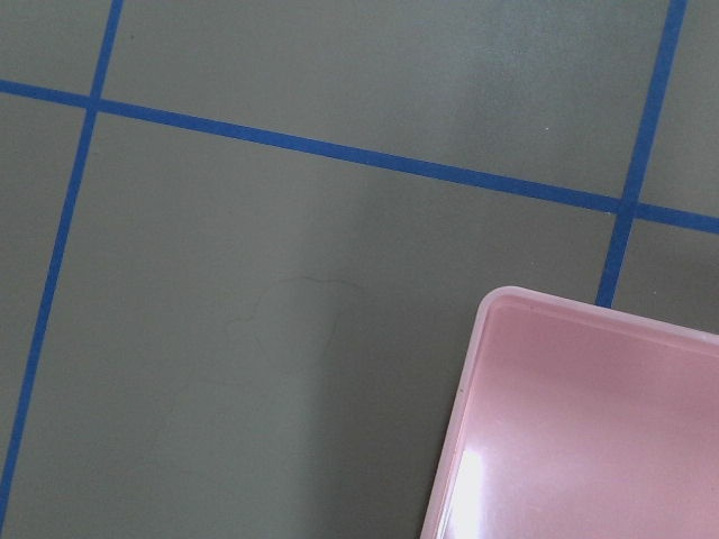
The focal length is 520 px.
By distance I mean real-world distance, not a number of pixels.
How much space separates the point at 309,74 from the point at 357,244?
0.129m

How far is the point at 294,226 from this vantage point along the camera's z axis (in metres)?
0.376

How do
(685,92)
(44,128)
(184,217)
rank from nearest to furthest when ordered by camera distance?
(685,92) < (184,217) < (44,128)

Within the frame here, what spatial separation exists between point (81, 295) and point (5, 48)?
0.721 ft

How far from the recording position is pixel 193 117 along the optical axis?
394 millimetres

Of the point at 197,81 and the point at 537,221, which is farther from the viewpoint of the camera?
the point at 197,81

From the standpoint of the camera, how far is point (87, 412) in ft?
1.335

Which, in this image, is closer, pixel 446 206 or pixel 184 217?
pixel 446 206

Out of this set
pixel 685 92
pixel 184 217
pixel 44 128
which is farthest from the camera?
pixel 44 128

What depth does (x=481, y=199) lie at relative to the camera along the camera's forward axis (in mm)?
350

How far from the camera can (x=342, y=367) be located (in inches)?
14.42

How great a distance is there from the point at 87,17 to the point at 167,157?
0.138 m

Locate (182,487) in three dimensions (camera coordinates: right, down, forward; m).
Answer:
(-0.134, 0.165, 0.389)

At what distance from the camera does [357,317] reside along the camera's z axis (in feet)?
1.197

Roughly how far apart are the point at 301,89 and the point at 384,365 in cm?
20.7

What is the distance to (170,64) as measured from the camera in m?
0.399

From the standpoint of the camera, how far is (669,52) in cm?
32.8

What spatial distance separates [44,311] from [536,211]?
38.4 cm

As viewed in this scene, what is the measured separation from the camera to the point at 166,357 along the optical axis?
0.394 meters

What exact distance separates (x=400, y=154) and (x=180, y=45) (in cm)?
19.3

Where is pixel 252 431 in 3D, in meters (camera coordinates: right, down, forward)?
(-0.079, 0.120, 0.379)

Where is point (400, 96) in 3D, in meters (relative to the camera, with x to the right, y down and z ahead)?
(0.028, -0.120, 0.362)

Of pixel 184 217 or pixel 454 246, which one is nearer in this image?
pixel 454 246
